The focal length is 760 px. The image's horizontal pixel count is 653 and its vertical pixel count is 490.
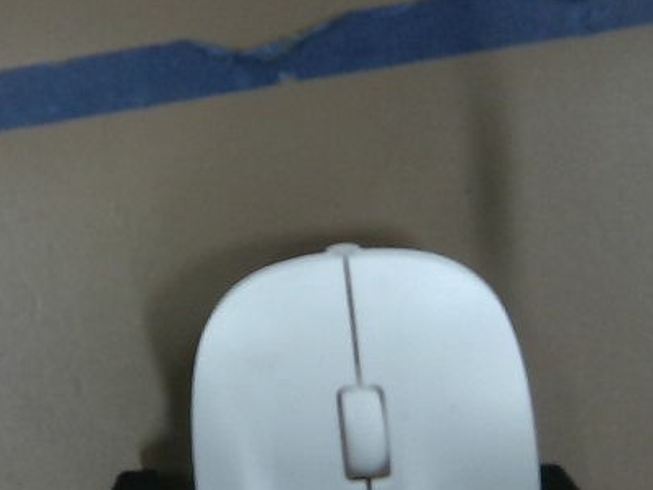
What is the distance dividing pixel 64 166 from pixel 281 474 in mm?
65

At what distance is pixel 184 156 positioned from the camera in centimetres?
13.1

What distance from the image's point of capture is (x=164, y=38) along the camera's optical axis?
0.410ft

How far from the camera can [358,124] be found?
13.1 cm

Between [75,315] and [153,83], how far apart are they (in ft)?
0.151

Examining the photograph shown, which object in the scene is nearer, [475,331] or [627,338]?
[475,331]

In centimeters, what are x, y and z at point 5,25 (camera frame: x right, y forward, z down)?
(-5.4, 12.3, -3.7)

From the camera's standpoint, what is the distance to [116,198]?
133mm

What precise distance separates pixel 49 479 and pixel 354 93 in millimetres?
96

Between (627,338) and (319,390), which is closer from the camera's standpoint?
(319,390)

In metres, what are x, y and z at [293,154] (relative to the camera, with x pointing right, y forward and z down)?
(-0.006, 0.132, -0.016)

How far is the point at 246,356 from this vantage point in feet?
0.402

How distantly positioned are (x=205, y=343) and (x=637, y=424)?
87 mm

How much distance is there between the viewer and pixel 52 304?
0.138 metres

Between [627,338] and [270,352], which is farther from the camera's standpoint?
[627,338]

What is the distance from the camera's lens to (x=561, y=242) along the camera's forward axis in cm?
14.0

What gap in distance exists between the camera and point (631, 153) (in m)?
0.135

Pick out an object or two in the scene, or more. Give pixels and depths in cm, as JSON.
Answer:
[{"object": "white mouse", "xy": [359, 437], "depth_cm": 12.3}]
